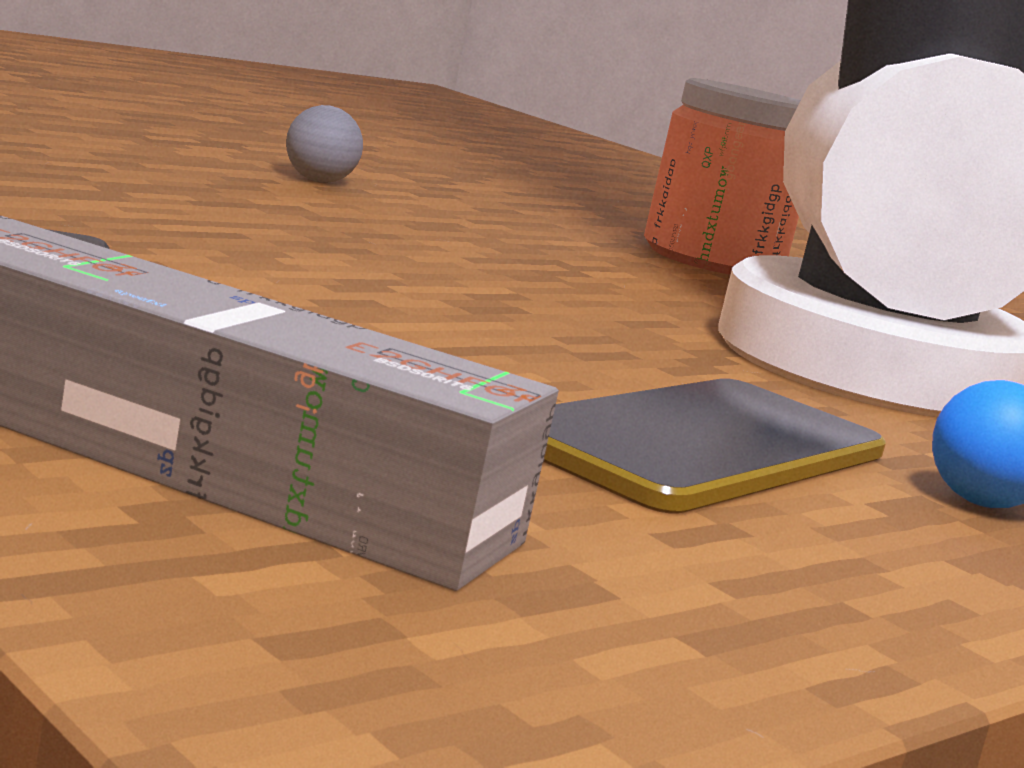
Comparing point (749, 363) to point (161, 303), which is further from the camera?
point (749, 363)

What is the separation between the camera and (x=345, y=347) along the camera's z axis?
403 mm

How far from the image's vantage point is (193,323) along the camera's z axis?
396mm

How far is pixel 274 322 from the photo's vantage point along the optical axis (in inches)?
16.24

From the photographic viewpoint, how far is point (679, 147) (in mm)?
879

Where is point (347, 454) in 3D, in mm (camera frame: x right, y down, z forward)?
(-40, 17, 385)

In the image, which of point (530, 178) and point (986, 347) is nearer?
point (986, 347)

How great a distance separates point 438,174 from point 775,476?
0.55 metres

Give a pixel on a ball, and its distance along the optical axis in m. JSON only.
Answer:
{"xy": [983, 444], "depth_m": 0.523}

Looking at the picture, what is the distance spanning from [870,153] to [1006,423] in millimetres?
156

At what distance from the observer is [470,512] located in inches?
14.77

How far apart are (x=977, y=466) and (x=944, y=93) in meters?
0.18

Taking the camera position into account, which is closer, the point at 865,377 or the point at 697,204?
the point at 865,377

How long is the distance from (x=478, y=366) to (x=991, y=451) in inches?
7.86

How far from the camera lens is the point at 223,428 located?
397 millimetres

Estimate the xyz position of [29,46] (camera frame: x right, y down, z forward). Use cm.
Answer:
(-36.8, -25.7, 121.9)

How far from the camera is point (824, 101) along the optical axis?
689mm

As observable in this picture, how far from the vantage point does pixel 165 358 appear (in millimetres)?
400
